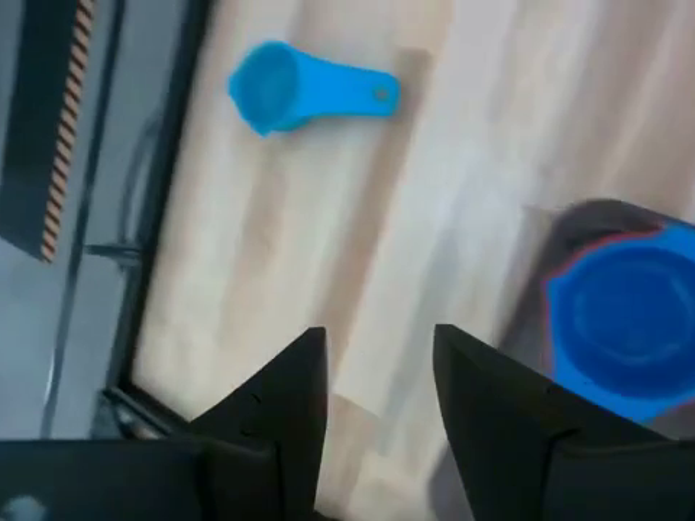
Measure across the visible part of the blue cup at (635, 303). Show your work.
True size ≈ 8.4 cm
Edges: (609, 240), (678, 404)
Size in the image = √((678 - 609)² + (404 - 240)²) = 178 px
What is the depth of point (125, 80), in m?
1.703
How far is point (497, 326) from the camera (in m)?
0.320
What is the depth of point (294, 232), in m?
0.395
